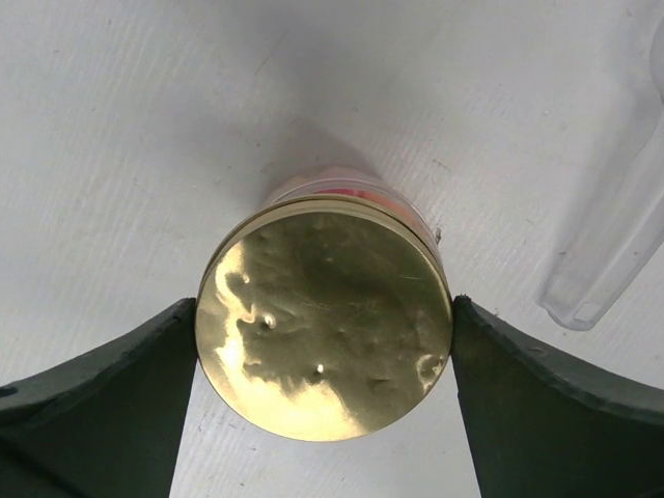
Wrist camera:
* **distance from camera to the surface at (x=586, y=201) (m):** 0.230
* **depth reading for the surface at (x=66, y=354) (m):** 0.242
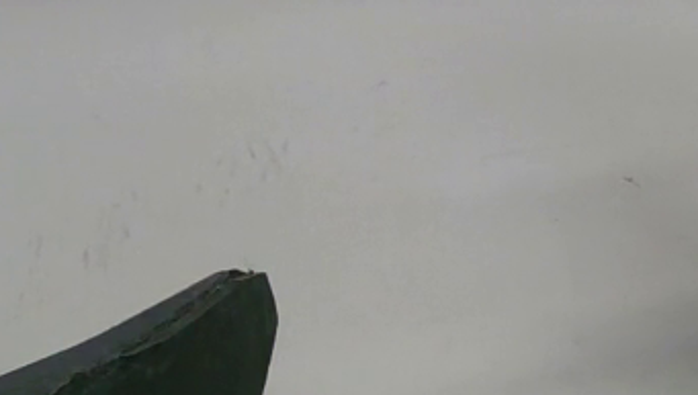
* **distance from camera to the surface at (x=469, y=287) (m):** 0.485
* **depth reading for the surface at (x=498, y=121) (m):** 0.563
